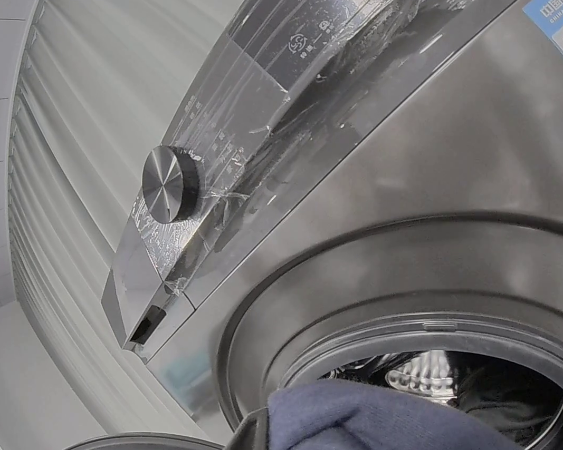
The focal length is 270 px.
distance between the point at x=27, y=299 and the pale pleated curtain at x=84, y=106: 302.1 centimeters
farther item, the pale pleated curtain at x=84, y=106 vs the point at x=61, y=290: the point at x=61, y=290
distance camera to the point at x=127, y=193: 102.2 centimeters
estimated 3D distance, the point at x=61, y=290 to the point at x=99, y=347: 55.7 centimeters
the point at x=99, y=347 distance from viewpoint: 160.6 centimeters
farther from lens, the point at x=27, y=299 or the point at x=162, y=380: the point at x=27, y=299
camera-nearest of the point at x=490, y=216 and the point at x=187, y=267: the point at x=490, y=216
